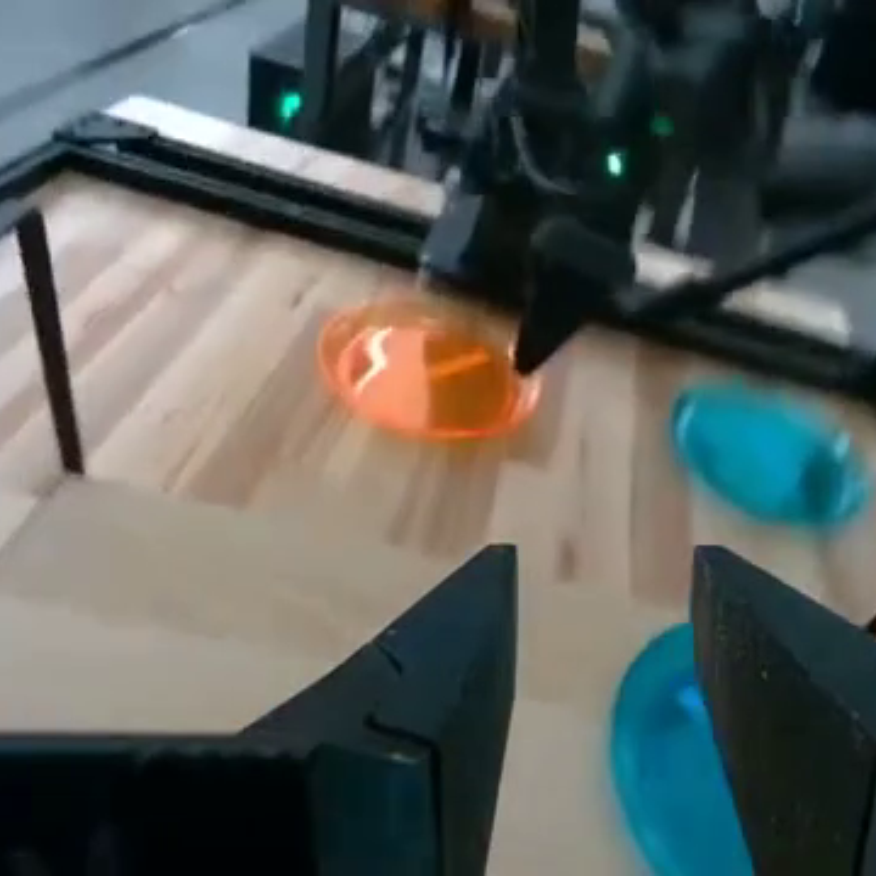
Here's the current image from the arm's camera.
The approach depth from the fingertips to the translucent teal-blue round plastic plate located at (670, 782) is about 7 inches.
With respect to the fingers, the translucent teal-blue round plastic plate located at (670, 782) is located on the right.
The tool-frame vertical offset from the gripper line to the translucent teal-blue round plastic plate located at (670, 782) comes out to 8 inches down.
